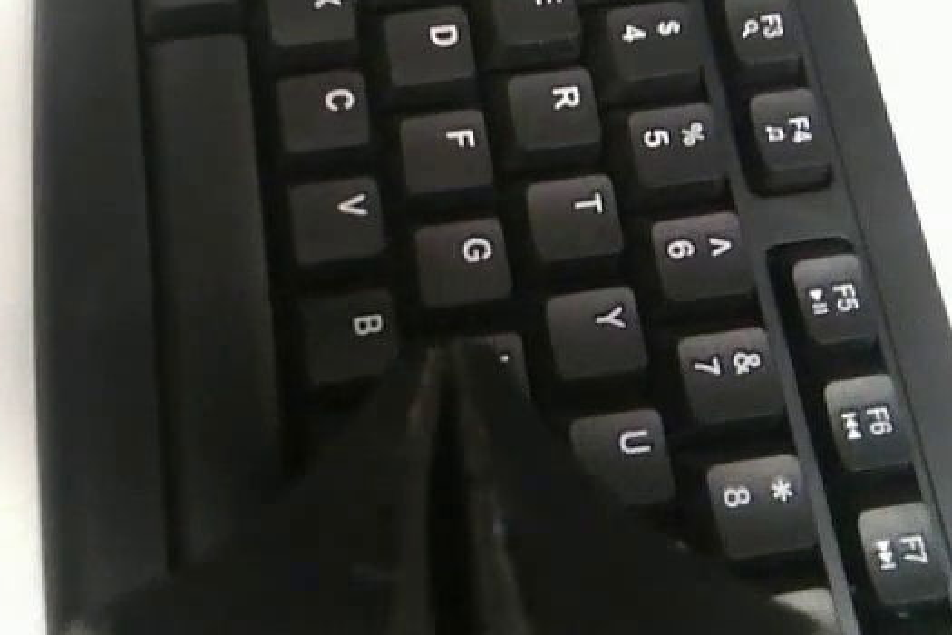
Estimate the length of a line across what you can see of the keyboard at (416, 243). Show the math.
Actual size: about 14.7 cm
Edges: (37, 243), (922, 243)
Size in the image = 922 - 37 = 885 px
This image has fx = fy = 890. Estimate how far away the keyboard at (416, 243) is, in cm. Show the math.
Distance = focal length * actual size / size in the image = 890 * 14.7 / 885 = 14.8 cm
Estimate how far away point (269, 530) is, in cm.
7.1
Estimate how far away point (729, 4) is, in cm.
15.6
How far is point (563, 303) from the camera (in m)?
0.142
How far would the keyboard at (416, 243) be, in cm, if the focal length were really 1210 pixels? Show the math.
Distance = focal length * actual size / size in the image = 1210 * 14.7 / 885 = 20.1 cm
